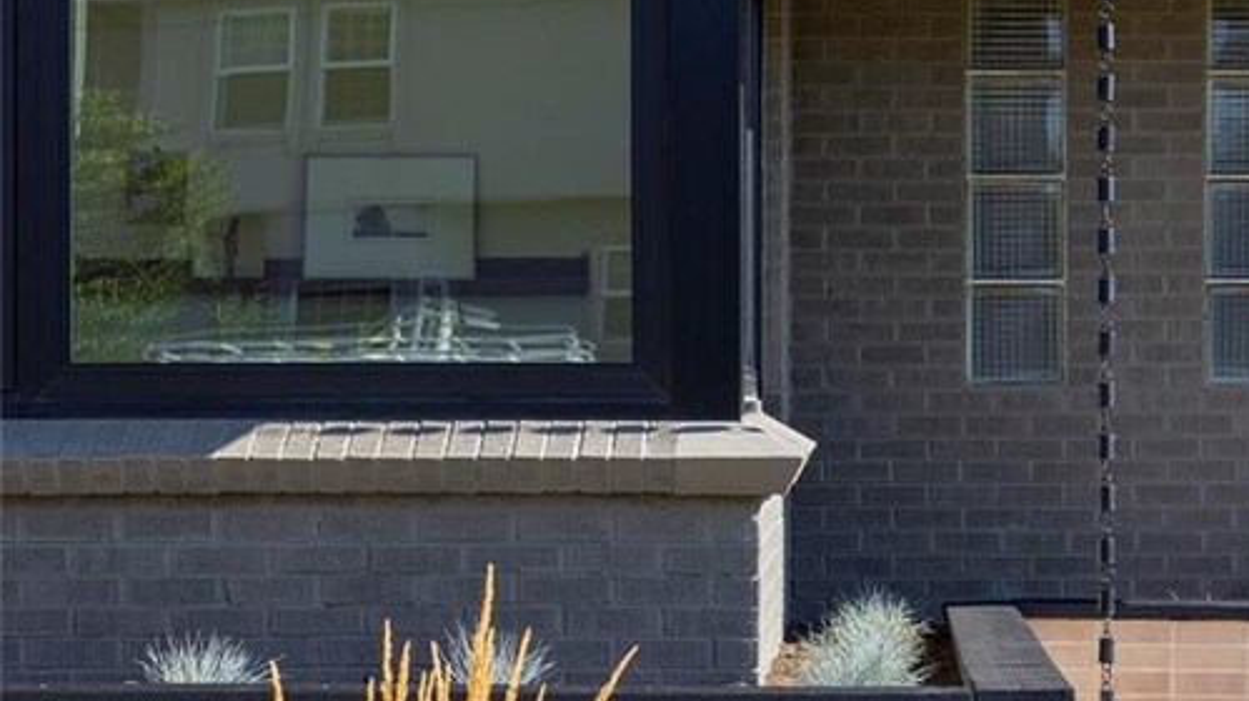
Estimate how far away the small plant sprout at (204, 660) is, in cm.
718.4
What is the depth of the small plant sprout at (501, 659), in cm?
714.8
